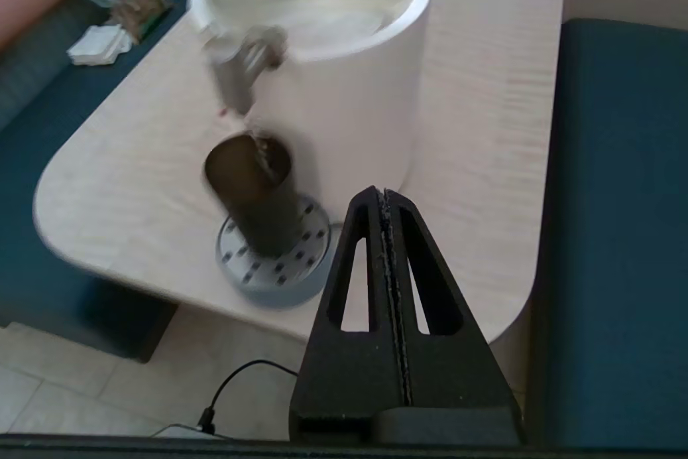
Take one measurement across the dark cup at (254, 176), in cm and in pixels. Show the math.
Actual span ~ 12.0 cm
Endpoints: (229, 138), (297, 241)
Apparent span = sqrt((297 - 229)**2 + (241 - 138)**2) = 123 px
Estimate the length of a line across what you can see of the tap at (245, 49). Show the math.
Actual span ~ 5.5 cm
Endpoints: (218, 91), (261, 26)
Apparent span = sqrt((261 - 218)**2 + (91 - 26)**2) = 78 px
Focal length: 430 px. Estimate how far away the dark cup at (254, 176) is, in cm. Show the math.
Depth = focal length * actual span / apparent span = 430 * 12.0 / 123 = 42.0 cm
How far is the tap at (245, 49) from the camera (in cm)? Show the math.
Depth = focal length * actual span / apparent span = 430 * 5.5 / 78 = 30.3 cm
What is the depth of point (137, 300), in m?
1.018
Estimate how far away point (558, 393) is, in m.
0.707
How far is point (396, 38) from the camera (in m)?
0.324
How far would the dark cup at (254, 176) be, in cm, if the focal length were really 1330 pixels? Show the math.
Depth = focal length * actual span / apparent span = 1330 * 12.0 / 123 = 129.8 cm
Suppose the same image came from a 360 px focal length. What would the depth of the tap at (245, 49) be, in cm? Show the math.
Depth = focal length * actual span / apparent span = 360 * 5.5 / 78 = 25.4 cm
